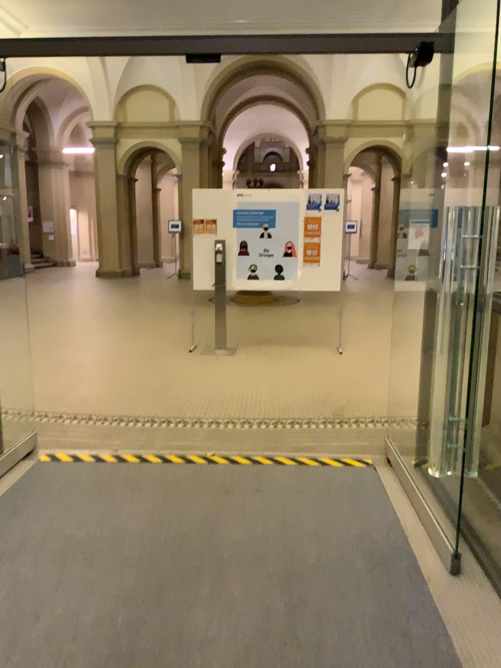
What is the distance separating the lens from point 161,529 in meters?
2.71

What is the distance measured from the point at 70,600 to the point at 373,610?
118 centimetres

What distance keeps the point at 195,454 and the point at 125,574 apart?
1335mm

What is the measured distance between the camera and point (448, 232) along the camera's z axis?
2.19 meters

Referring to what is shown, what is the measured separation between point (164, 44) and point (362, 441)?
2805mm

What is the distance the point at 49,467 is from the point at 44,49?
2446 millimetres

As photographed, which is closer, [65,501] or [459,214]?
[459,214]

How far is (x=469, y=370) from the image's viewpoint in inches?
89.7

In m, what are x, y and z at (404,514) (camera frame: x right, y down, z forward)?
(0.80, 0.96, 2.85)

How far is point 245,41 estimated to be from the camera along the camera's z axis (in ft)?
10.00

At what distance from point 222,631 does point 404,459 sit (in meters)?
1.89

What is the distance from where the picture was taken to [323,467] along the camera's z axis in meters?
3.45

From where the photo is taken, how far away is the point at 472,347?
225 cm

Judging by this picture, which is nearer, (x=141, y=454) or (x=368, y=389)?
(x=141, y=454)

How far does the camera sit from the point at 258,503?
9.79 feet

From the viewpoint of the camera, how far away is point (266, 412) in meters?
4.48

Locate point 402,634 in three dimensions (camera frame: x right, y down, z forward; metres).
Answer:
(0.55, 1.11, 1.99)

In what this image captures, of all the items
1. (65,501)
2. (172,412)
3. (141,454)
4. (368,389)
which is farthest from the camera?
(368,389)

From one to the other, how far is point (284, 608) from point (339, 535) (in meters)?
0.61

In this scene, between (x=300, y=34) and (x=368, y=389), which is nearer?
(x=300, y=34)

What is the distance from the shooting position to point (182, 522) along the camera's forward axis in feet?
9.14

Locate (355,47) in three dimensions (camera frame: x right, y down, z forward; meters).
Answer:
(0.58, -1.54, 3.05)

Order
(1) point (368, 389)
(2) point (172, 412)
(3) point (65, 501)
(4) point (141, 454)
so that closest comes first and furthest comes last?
(3) point (65, 501)
(4) point (141, 454)
(2) point (172, 412)
(1) point (368, 389)
